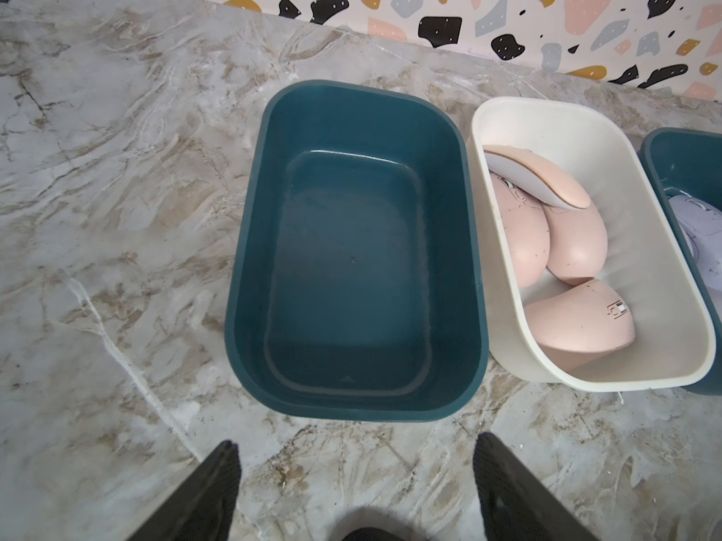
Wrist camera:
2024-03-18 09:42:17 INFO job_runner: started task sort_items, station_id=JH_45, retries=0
Less than 400mm from the camera: is that where the empty teal bin @ <247, 262> is?
Answer: Yes.
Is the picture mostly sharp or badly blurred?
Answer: mostly sharp
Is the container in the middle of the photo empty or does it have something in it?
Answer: empty
Estimate the camera's range to the surface at <95, 492>. Measure in mm. Reply in plain English.
Answer: In this image, the depth of the surface at <95, 492> is roughly 179mm.
What's the depth of the surface at <308, 287> in this frame, in mm? Reply in plain English.
Answer: The surface at <308, 287> has a depth from the camera of 250mm.
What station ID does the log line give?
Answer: JH_45
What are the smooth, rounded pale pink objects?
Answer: computer mice
is the surface at <458, 200> more distant from the lens than the surface at <164, 509>
Answer: Yes.
